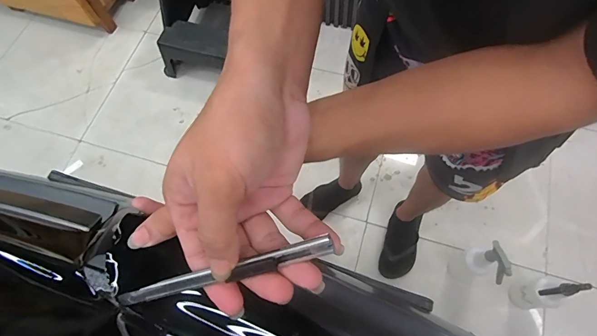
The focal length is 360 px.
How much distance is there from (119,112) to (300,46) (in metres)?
1.533

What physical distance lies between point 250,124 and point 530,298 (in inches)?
48.02

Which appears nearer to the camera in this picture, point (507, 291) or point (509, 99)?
point (509, 99)

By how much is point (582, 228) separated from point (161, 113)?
1.662m

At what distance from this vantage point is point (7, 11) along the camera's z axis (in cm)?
180.3

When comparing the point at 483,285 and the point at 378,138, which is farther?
the point at 483,285

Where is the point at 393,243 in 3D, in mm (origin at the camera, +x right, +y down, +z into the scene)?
(327, 257, 1225)

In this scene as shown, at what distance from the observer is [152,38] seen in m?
1.692

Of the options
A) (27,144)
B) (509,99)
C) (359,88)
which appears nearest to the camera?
(509,99)

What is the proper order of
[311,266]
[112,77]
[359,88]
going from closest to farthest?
[311,266], [359,88], [112,77]

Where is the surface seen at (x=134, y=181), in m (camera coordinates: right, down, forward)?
(-0.631, 0.053, 1.372)

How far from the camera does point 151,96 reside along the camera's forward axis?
156.7cm

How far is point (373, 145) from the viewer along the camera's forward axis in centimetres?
29.0

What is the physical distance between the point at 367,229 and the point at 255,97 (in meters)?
1.138

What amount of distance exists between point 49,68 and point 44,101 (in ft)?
0.676

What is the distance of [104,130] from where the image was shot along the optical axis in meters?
1.504

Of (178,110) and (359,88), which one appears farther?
(178,110)

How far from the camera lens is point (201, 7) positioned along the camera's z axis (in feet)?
5.630

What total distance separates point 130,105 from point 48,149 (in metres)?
0.359

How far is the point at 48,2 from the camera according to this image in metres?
1.657

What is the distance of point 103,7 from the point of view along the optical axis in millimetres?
1629

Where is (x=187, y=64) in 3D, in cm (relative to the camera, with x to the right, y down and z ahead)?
(-49.0, -45.4, 157.4)

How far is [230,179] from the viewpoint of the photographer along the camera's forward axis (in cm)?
18.5
